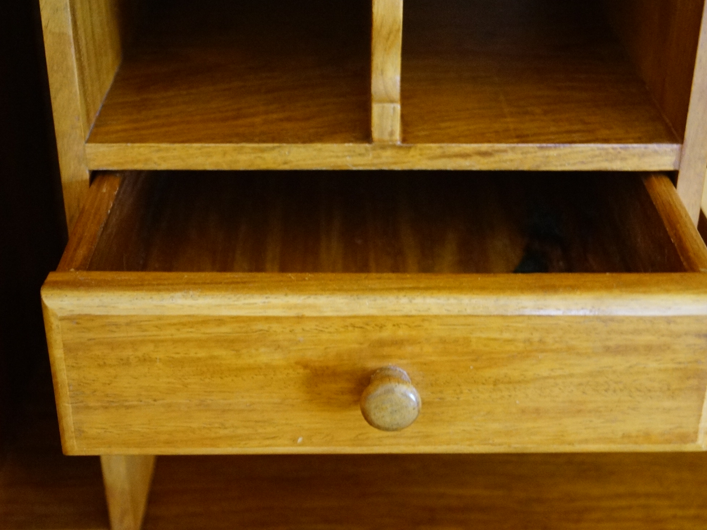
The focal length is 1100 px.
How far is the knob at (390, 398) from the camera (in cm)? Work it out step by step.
Edges: (390, 365), (390, 431)
Actual size ~ 3.2 cm
Size in pixels = 431 - 365 = 66 px
Distance from the camera = focal length * actual size / size in pixels = 1100 * 3.2 / 66 = 53.3 cm
